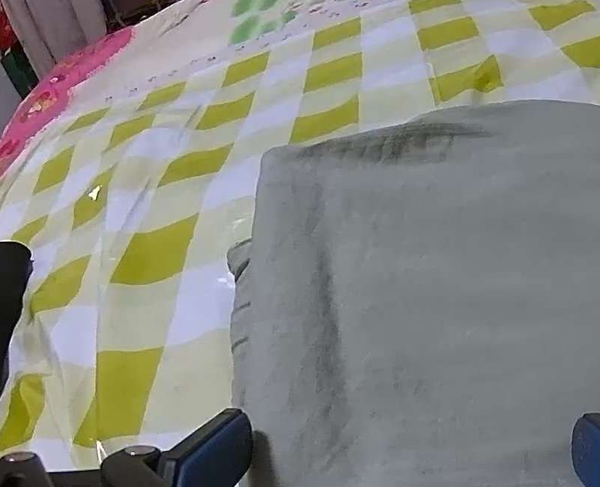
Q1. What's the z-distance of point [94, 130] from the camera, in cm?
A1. Approx. 62.1 cm

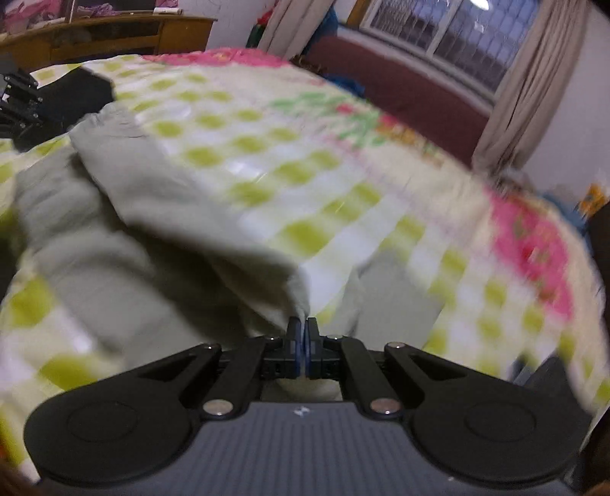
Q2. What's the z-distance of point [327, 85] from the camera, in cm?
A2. Approx. 114.4 cm

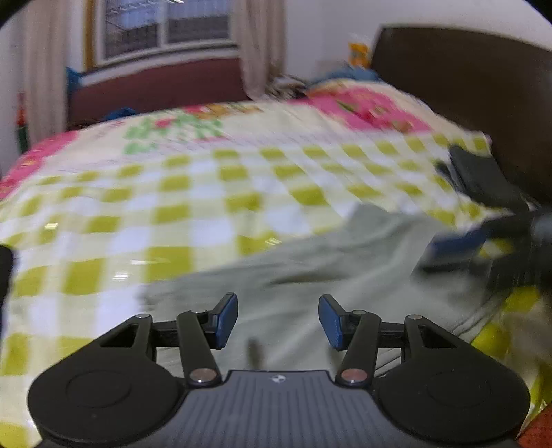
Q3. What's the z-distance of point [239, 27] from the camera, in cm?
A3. Approx. 159.3 cm

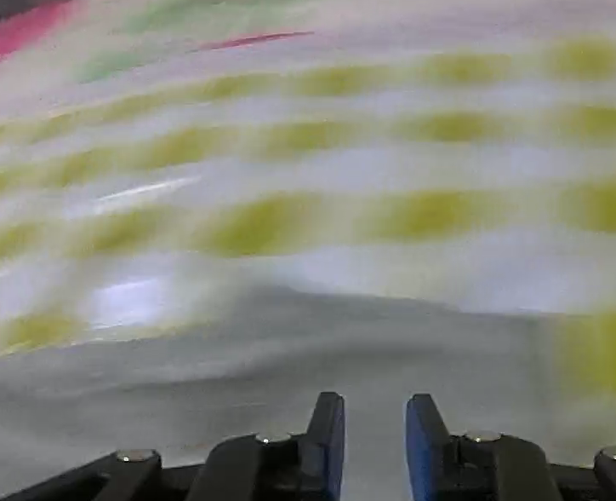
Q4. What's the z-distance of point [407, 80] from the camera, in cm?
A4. Approx. 51.3 cm

